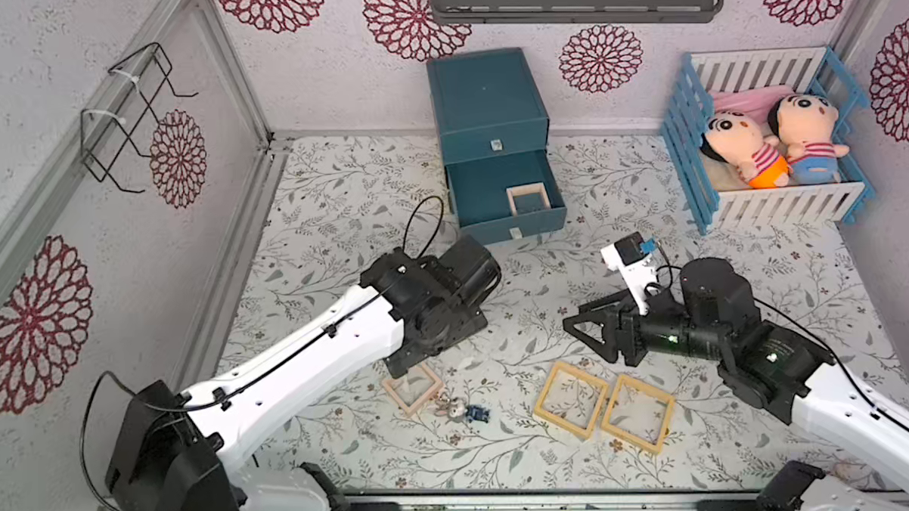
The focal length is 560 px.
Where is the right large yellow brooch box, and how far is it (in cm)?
(635, 410), 86.3 cm
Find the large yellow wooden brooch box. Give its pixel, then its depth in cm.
(573, 399), 87.5 cm
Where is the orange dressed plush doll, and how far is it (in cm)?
(758, 160), 104.3 cm
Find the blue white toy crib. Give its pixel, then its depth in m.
(764, 136), 1.080 m
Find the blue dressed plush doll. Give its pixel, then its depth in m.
(802, 122), 1.041 m
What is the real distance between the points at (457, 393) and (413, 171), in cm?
48.3
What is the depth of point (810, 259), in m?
1.037
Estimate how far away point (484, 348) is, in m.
0.929
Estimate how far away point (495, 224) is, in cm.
93.6
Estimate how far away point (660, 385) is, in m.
0.889
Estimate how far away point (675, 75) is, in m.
1.143
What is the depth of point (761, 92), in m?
1.144
